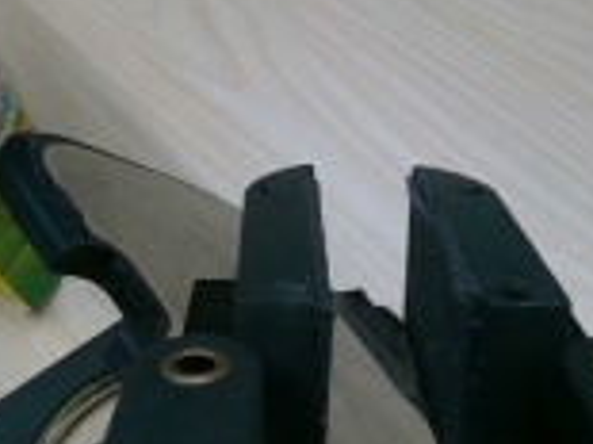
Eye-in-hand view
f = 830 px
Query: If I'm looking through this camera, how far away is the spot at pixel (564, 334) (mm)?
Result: 77
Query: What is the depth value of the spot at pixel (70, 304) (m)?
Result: 0.272
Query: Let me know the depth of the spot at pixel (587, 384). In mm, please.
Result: 70
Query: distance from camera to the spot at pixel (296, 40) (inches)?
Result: 13.1
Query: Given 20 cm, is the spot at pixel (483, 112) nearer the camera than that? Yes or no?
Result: No
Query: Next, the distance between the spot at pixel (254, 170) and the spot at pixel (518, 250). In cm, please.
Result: 21.7
